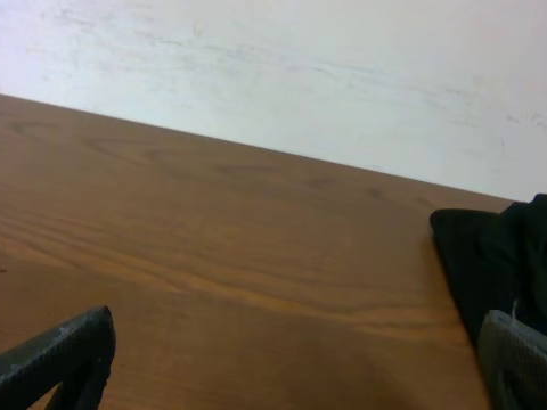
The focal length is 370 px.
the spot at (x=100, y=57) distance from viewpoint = 59.9 centimetres
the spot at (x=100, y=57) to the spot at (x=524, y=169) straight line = 70.2 centimetres
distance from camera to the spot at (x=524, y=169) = 57.1 centimetres
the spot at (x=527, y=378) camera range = 7.3 centimetres
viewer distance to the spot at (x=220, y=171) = 53.4 centimetres
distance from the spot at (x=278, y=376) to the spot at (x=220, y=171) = 32.4 centimetres
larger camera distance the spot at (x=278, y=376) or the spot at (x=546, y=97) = the spot at (x=546, y=97)
